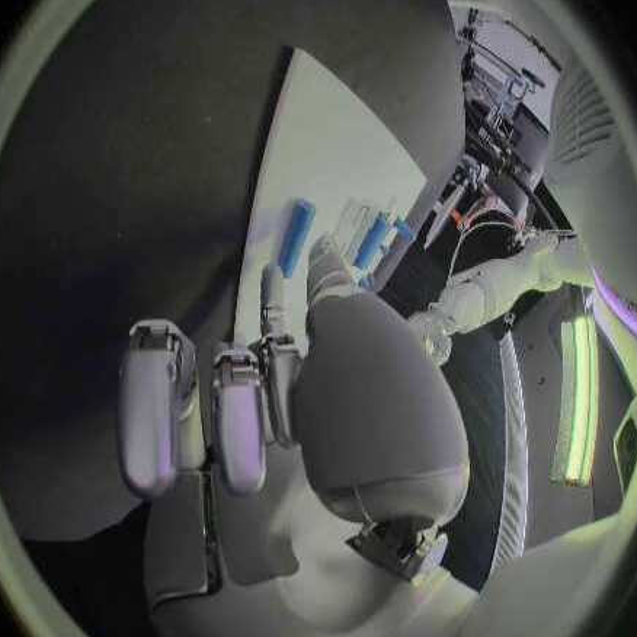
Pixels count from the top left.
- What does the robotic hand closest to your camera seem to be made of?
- Grey plastic and metal
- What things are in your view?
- Robotic hand, pale board or tray, blue rods, clear object, dark surface, another robot arm, background equipment
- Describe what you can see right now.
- A grey robotic hand reaches over a pale board or tray holding blue and clear rod-like objects on a dark surface, with another robot arm and cluttered equipment in the background.
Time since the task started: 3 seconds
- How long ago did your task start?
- 3 seconds ago
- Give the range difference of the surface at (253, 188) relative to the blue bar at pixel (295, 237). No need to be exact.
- My estimate is -3 cm.
